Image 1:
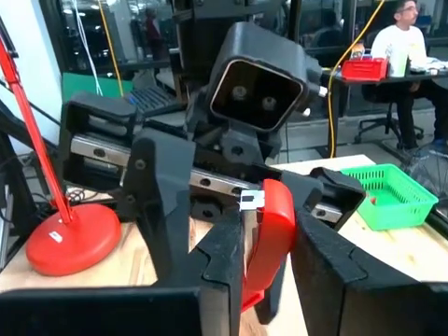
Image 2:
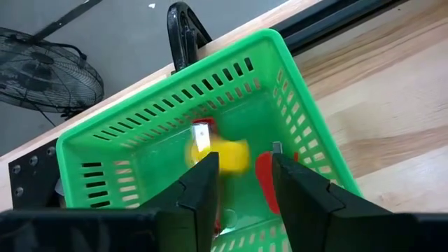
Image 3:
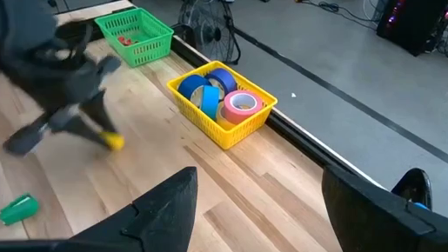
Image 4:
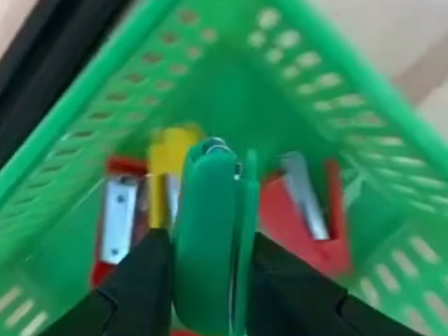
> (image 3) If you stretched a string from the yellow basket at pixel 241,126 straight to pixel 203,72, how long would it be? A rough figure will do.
Approx. 6 in.
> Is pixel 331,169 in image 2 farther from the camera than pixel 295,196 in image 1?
No.
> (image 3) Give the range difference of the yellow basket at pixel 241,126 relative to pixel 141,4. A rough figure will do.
Approx. -96 in.
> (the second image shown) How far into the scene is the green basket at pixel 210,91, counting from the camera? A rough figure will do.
Approx. 6 in.
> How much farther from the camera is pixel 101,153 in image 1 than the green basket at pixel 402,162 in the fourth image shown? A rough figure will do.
2 in.
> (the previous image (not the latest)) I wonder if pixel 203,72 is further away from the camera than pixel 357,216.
Yes.
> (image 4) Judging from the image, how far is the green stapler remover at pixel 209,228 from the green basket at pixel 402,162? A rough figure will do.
Approx. 2 in.
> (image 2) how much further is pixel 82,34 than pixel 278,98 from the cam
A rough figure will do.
Approx. 51 in.
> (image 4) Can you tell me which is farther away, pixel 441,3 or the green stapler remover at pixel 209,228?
Pixel 441,3.
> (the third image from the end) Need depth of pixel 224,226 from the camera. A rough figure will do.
Approx. 6 in.
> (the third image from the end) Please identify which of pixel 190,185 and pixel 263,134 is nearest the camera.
Pixel 190,185.
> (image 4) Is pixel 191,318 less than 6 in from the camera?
Yes.
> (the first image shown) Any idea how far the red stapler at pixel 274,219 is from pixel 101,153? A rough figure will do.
Approx. 5 in.
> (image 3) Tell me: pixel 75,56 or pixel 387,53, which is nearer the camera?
Pixel 75,56.
